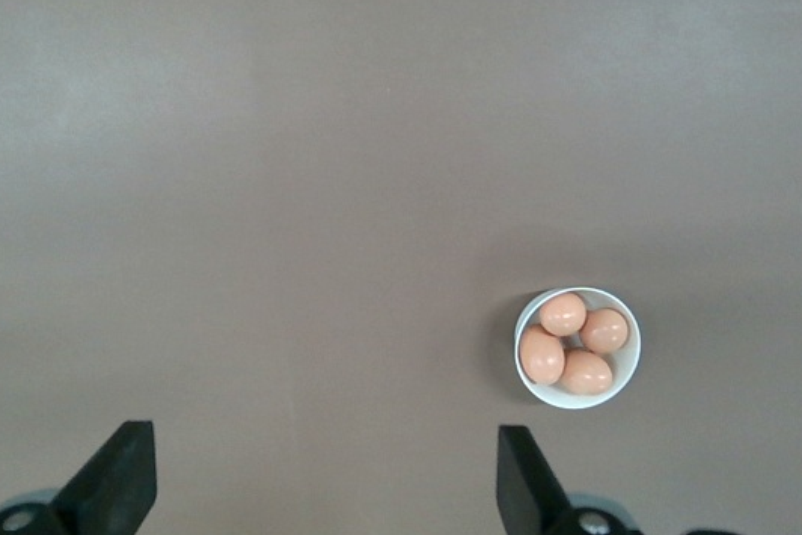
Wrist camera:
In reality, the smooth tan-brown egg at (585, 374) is 0.04 meters wide.
